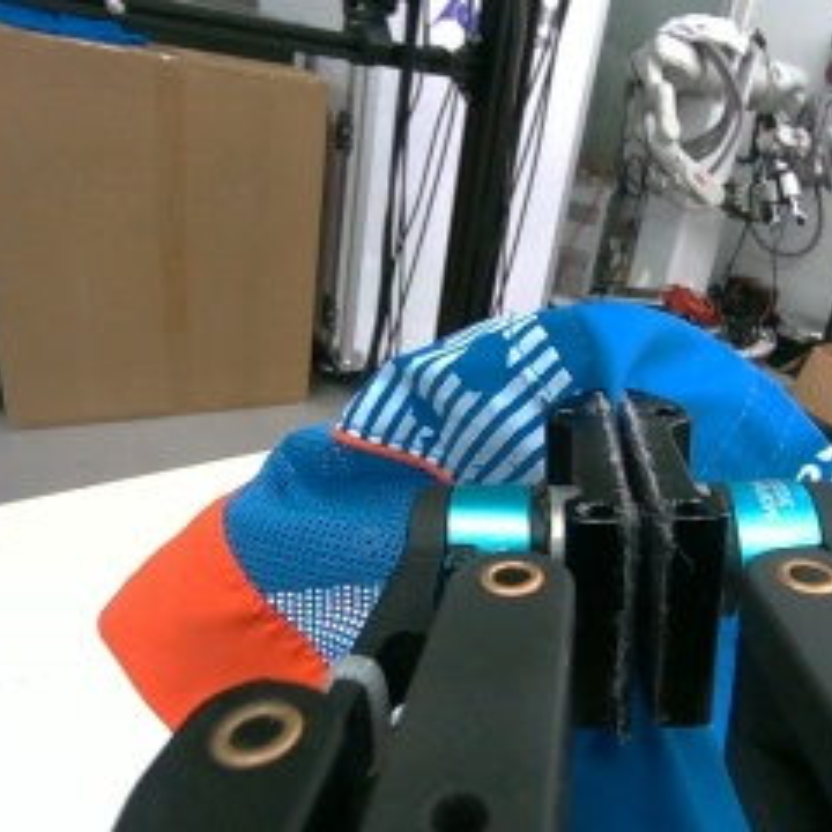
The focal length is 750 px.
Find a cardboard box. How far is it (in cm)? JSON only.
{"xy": [147, 147], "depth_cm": 165.1}
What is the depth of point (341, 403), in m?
2.181
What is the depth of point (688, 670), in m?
0.088
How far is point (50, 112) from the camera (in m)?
1.536
